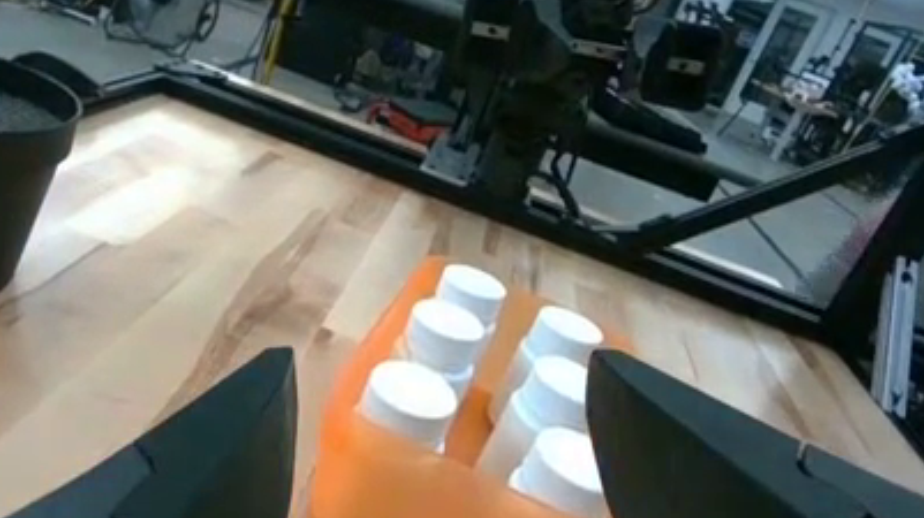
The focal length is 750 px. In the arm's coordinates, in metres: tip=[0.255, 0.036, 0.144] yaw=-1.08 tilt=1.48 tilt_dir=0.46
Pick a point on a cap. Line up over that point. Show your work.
Cap: at (409, 401)
Going straight down, the gripper lands: below the picture
Gap right in the picture ≈ 0.035 m
Gap up in the picture ≈ 0.142 m
Picture right, in the arm's axes = (cos(yaw), sin(yaw)) = (cos(-1.08), sin(-1.08)) = (0.471, -0.882)
Picture up, in the arm's axes = (-sin(yaw), cos(yaw)) = (0.882, 0.471)
Move = gap right × picture right + gap up × picture up = 0.035 × (0.471, -0.882) + 0.142 × (0.882, 0.471) = (0.142, 0.036) m
New position = tip + move = (0.255, 0.036) + (0.142, 0.036) = (0.397, 0.072) m
Distance to move = √(0.142² + 0.036²) = 0.146 m
Lined up to begin with (within 0.02 m)? 0.146 ≥ 0.02, so no
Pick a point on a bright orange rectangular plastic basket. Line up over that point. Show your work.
Bright orange rectangular plastic basket: at (409, 509)
Going straight down, the gripper lands: below the picture
Gap right in the picture ≈ 0.048 m
Gap up in the picture ≈ 0.125 m
Picture right, in the arm's axes = (cos(yaw), sin(yaw)) = (cos(-1.08), sin(-1.08)) = (0.471, -0.882)
Picture up, in the arm's axes = (-sin(yaw), cos(yaw)) = (0.882, 0.471)
Move = gap right × picture right + gap up × picture up = 0.048 × (0.471, -0.882) + 0.125 × (0.882, 0.471) = (0.133, 0.017) m
New position = tip + move = (0.255, 0.036) + (0.133, 0.017) = (0.388, 0.053) m
Distance to move = √(0.133² + 0.017²) = 0.134 m
Lined up to begin with (within 0.02 m)? 0.134 ≥ 0.02, so no
